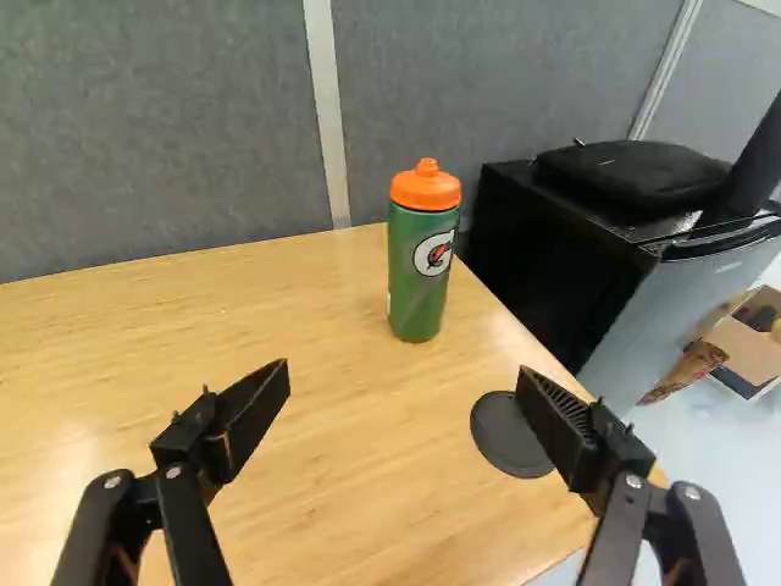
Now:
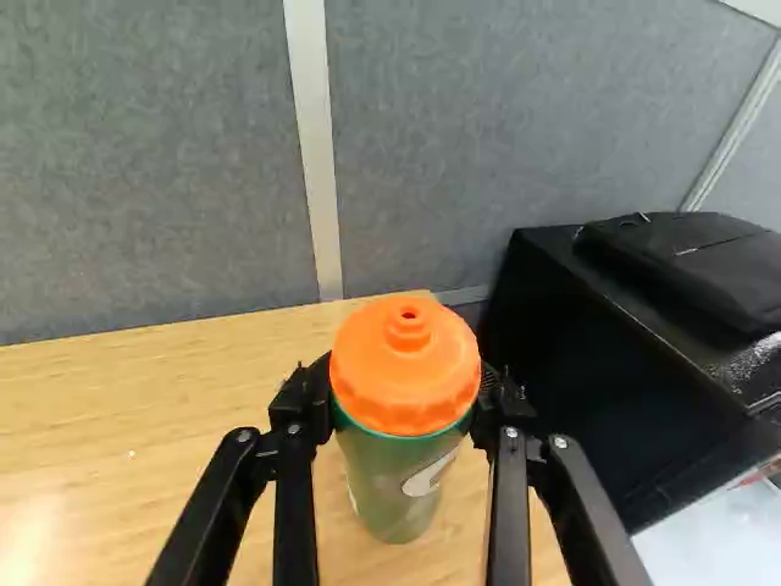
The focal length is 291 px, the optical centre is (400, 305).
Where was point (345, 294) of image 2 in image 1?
[352, 223]
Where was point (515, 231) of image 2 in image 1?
[483, 165]
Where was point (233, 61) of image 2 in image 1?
[267, 34]
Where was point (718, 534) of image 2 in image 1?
[681, 428]
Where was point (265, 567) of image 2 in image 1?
[325, 353]
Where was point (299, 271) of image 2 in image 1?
[316, 203]
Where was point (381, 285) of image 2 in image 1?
[380, 216]
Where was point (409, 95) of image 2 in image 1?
[391, 54]
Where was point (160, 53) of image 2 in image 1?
[217, 29]
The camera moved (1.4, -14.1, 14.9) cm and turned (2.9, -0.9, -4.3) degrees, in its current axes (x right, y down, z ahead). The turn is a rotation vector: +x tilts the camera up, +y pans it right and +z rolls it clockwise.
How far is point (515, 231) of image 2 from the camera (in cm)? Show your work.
In image 1: (483, 165)
Lens distortion: small
With the camera's turn undone = (483, 165) rotated by (-2.9, 0.9, 4.3) degrees = (496, 189)
Shift in y = 189 - 231 = -42 px
Pixels from centre = 189 - 305 = -116 px
Depth = (focal length * move down - pixels from centre * move ahead) / shift = (291 * (-14.1) - (-116) * 14.9) / (-42) = (-4103.1 - (-1728.4)) / (-42) = -2374.7 / (-42) = 56.5 cm
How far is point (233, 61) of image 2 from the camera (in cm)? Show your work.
In image 1: (267, 34)
Lens distortion: small
With the camera's turn undone = (267, 34) rotated by (-2.9, 0.9, 4.3) degrees = (297, 53)
Shift in x = 297 - 233 = 64 px
Pixels from centre = 297 - 400 = -103 px
Depth = (focal length * move right - pixels from centre * move ahead) / shift = (291 * 1.4 - (-103) * 14.9) / 64 = (407.4 - (-1534.7)) / 64 = 1942.1 / 64 = 30.3 cm
